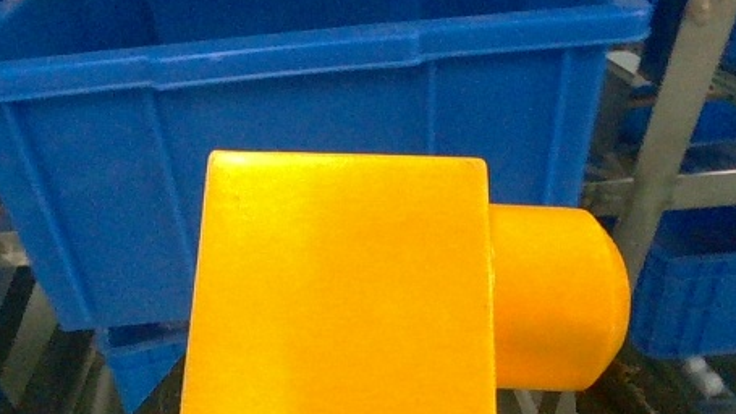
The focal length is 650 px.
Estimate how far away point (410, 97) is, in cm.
30.4
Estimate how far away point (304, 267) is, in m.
0.074
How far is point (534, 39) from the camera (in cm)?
28.7
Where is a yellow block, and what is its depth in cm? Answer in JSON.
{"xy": [338, 371], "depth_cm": 7.0}
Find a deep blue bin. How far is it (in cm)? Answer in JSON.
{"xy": [288, 99], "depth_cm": 30.1}
